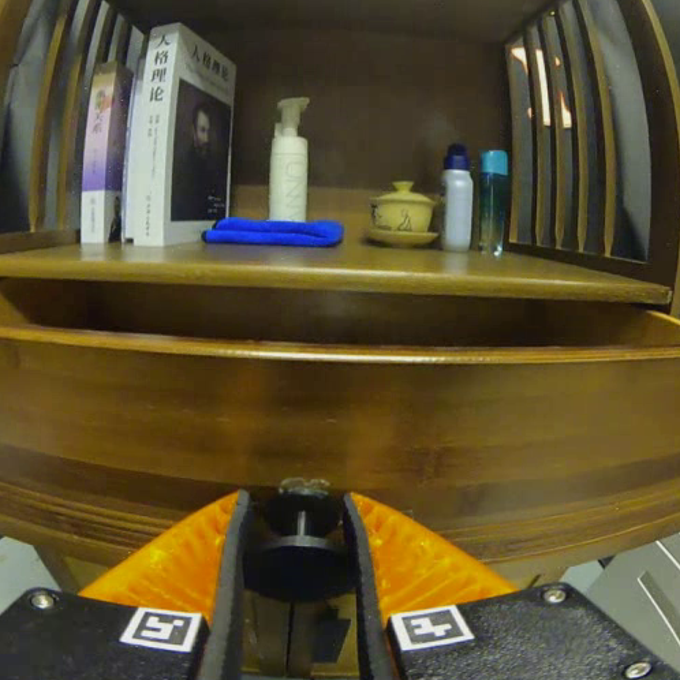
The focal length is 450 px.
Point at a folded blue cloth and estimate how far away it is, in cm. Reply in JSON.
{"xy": [273, 232], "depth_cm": 46.4}
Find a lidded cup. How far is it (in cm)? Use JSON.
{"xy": [403, 213], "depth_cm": 47.8}
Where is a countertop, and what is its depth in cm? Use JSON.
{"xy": [336, 269], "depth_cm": 27.7}
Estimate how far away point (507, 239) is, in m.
0.562
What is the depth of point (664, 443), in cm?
13.7
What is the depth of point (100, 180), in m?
0.440
